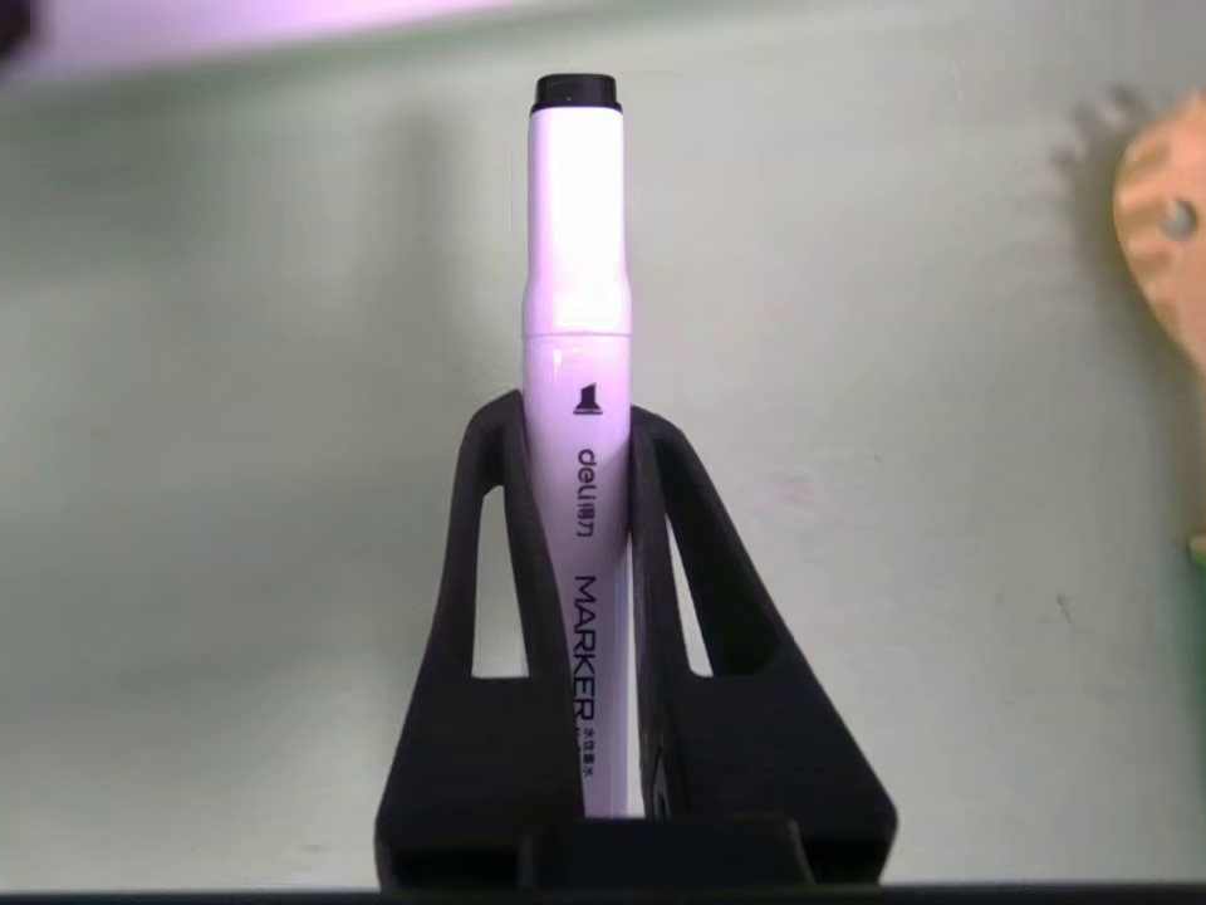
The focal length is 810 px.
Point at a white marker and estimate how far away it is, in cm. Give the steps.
Location: (577, 293)
Edge pixels: (530, 445), (626, 445)
Apparent span = 626 - 530 = 96 px
Actual span ≈ 1.5 cm
Distance from the camera = focal length * actual span / apparent span = 810 * 1.5 / 96 = 12.7 cm
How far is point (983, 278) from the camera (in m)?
0.18
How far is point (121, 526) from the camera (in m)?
0.19
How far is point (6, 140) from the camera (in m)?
0.19
